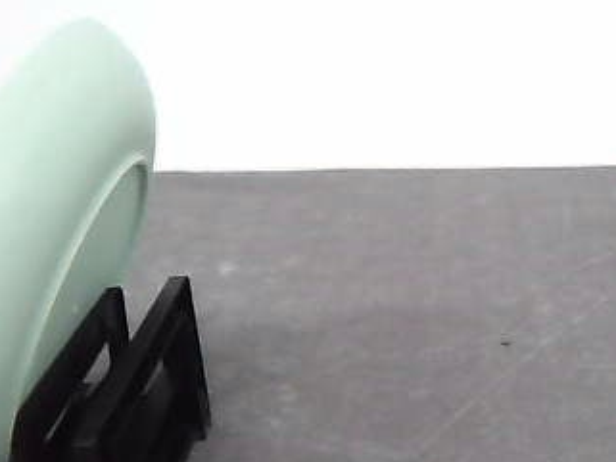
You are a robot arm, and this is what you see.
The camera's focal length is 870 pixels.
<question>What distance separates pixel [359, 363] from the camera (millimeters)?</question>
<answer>Approx. 447 mm.</answer>
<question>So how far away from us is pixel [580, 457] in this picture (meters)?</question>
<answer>Approx. 0.363 m.</answer>
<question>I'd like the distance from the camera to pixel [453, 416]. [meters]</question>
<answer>Approx. 0.397 m.</answer>
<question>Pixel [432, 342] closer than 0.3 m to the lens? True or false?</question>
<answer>False.</answer>
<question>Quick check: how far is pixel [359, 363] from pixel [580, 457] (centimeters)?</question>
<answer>Approx. 12.8 cm.</answer>
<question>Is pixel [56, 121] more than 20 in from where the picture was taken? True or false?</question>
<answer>False.</answer>
